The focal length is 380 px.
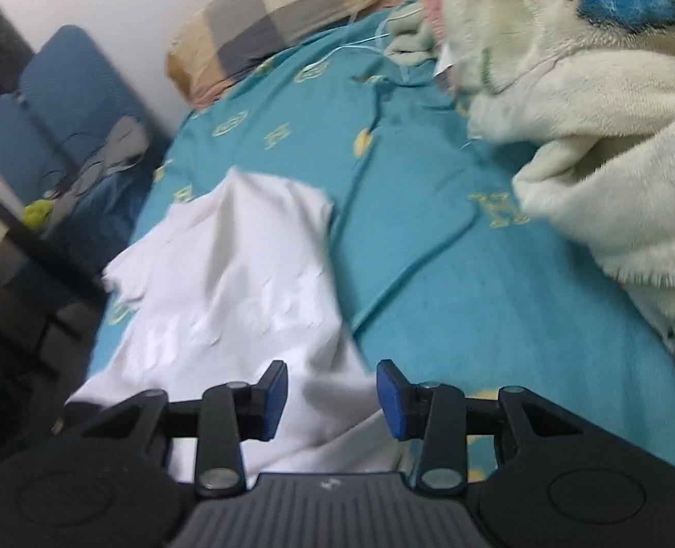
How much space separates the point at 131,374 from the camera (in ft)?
1.018

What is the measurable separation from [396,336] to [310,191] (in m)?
0.170

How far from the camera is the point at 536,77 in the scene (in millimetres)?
187

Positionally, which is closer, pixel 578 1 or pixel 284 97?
pixel 578 1

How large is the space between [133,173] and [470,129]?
100.4 centimetres

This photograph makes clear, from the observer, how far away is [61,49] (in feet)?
3.060

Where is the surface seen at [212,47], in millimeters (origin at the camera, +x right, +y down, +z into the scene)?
(-338, -620, 866)

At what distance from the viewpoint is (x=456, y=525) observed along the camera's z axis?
0.045 meters

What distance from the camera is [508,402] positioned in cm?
8.1

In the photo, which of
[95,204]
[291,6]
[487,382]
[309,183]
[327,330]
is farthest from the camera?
[95,204]

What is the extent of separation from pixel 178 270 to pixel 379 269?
0.179m

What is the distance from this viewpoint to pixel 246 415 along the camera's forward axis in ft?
0.299

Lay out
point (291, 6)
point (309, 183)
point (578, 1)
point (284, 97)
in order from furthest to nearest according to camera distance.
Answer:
point (291, 6) → point (284, 97) → point (309, 183) → point (578, 1)

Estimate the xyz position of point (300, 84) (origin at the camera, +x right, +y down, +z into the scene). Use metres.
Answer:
(-0.071, -0.373, 0.680)

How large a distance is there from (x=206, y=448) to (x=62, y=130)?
161.0cm

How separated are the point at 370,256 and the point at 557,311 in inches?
6.55

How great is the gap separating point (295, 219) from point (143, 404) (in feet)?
0.849

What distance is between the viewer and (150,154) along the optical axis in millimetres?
1076

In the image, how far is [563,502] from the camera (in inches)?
1.74

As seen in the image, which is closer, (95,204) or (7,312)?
(95,204)

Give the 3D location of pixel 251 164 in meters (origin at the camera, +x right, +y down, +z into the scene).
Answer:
(-0.131, -0.168, 0.555)

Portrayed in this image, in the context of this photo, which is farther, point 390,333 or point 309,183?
point 309,183

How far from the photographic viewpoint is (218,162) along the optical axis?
0.617 metres
